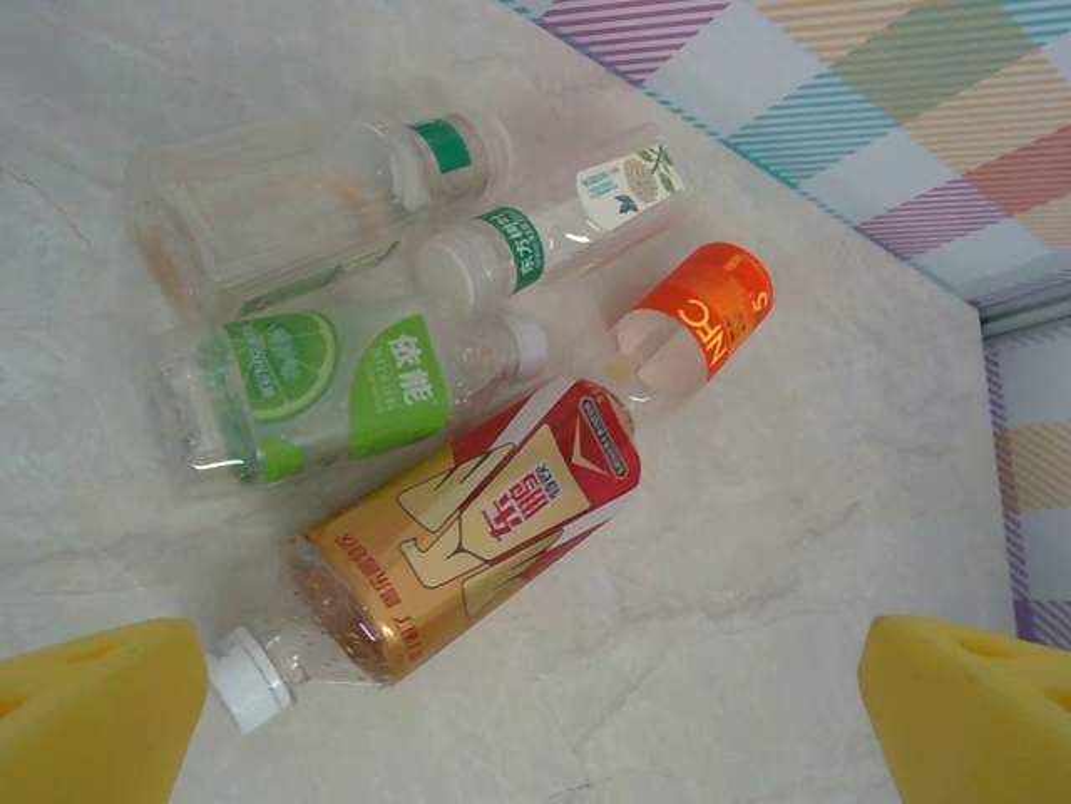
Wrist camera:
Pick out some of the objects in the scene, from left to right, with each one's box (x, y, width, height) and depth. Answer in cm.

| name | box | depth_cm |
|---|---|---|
| clear plastic bottle | [126, 112, 386, 210] | 22.9 |
| clear plastic bottle | [152, 300, 395, 192] | 21.5 |
| clear plastic bottle | [208, 243, 565, 489] | 21.4 |
| clear plastic bottle | [412, 124, 281, 184] | 31.3 |
| orange label bottle | [636, 243, 139, 136] | 35.3 |

